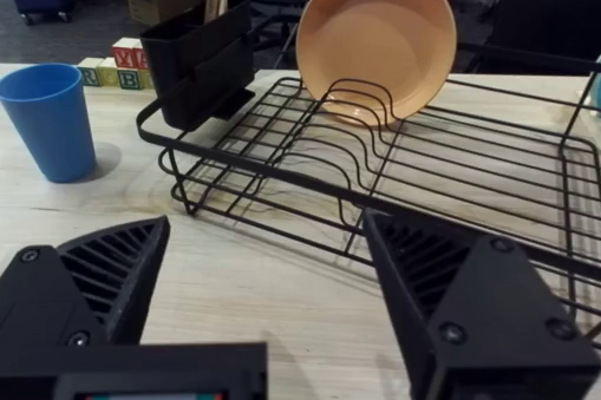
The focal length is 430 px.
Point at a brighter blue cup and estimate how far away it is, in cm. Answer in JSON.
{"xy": [51, 119], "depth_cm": 39.4}
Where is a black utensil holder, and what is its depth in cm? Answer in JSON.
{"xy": [193, 63], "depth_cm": 42.1}
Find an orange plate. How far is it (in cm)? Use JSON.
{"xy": [377, 44], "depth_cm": 49.8}
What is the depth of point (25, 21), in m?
3.150
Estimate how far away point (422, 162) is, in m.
0.472
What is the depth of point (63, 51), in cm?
273.4
